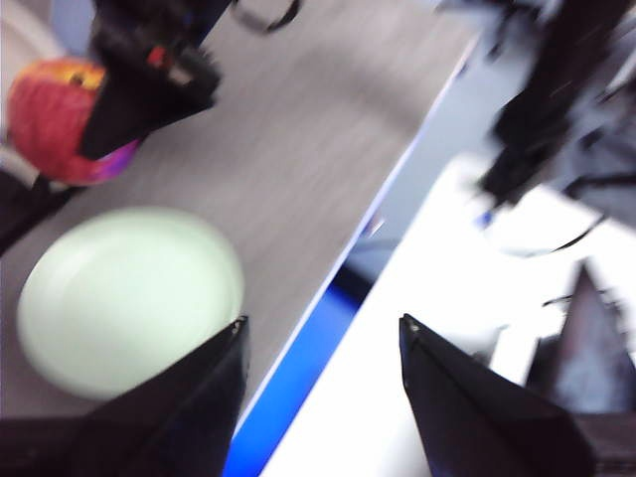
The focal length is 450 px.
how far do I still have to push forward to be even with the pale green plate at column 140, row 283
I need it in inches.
12.8 inches
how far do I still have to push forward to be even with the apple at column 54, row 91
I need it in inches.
5.9 inches
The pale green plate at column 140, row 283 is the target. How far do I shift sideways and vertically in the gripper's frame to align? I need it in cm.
left by 19.5 centimeters, down by 13.9 centimeters
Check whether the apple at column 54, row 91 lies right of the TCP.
no
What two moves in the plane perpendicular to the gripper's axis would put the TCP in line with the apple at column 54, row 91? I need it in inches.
left by 5.8 inches, up by 2.4 inches
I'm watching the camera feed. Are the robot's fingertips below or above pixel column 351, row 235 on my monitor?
below
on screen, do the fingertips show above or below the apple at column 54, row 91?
below
